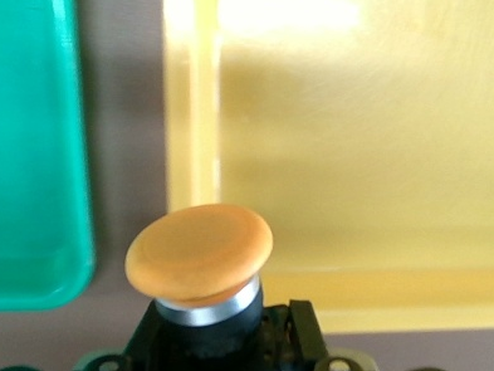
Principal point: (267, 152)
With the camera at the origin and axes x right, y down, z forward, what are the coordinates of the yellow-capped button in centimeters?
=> (-1.8, 2.7, 13.1)
